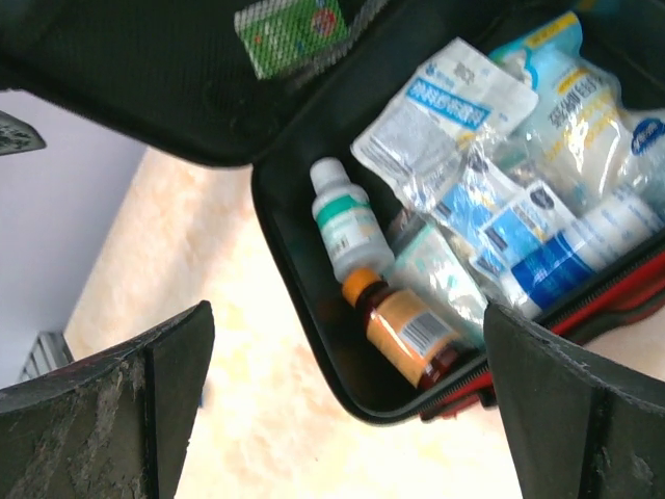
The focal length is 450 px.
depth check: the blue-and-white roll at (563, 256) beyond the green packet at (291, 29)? No.
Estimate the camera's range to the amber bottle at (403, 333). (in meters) Around 0.274 m.
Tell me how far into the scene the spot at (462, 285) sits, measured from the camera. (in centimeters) Depth: 28.7 cm.
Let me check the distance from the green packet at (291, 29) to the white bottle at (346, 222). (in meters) Best guess: 0.132 m.
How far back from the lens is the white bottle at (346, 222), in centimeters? 33.0 cm, roughly.
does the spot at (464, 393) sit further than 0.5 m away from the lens No.
